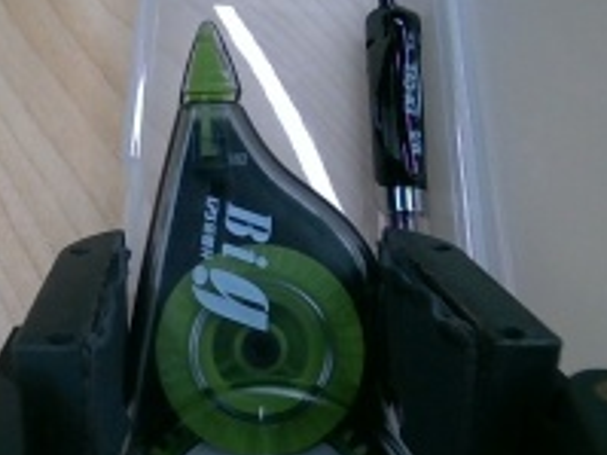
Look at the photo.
Guess how far the black pen seen at 395,99 is from the lens. Answer in cm.
16.2 cm
Does the camera see the spot at 587,135 from a shorter distance than the spot at 1,319?
No
With the spot at 175,374 as zero, what's the depth of the spot at 22,206, in cm?
5.9 cm
How far does the spot at 65,392 lie from the point of view of this shot, in cm?
6.6 cm
